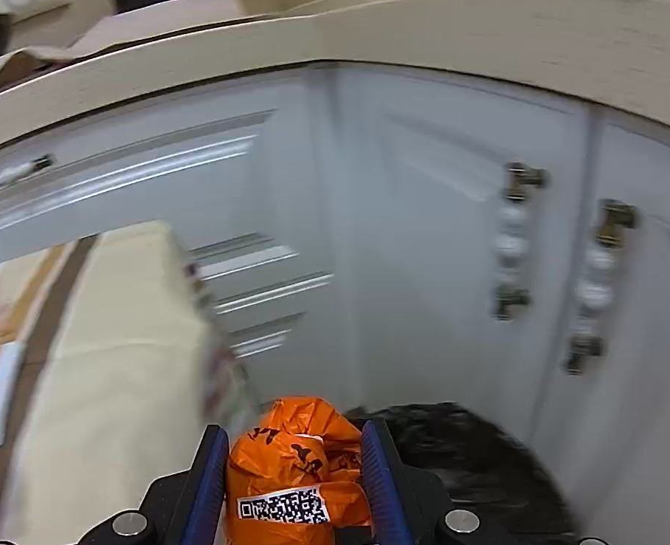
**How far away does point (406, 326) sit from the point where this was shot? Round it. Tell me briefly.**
It's roughly 56 centimeters from the lens.

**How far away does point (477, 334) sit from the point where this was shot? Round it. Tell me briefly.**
It's roughly 40 centimeters from the lens.

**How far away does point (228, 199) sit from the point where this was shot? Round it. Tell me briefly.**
It's roughly 58 centimeters from the lens.

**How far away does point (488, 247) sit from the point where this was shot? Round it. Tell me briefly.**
It's roughly 36 centimeters from the lens.

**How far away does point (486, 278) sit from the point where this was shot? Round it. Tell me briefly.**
It's roughly 37 centimeters from the lens.

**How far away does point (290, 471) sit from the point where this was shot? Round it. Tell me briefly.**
It's roughly 10 centimeters from the lens.

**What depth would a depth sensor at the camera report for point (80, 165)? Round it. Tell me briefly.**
The depth is 48 centimeters.

